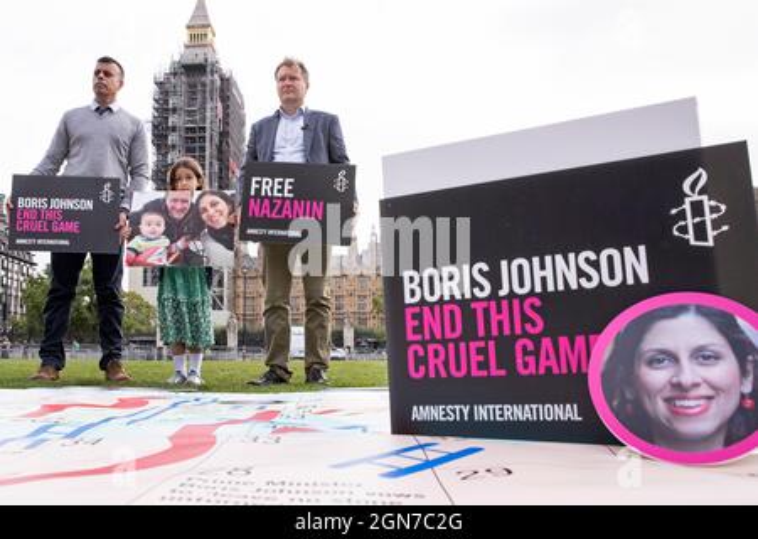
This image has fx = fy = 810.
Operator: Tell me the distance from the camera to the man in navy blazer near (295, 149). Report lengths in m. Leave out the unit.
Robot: 4.53
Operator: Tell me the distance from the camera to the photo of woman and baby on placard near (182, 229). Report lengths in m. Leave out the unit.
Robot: 4.42
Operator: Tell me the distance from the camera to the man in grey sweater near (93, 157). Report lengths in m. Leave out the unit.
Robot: 4.55
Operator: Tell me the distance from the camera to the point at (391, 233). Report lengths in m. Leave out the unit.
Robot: 2.87
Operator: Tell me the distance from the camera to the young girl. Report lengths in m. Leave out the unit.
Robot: 4.54
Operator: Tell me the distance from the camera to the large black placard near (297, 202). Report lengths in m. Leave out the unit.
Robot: 4.19
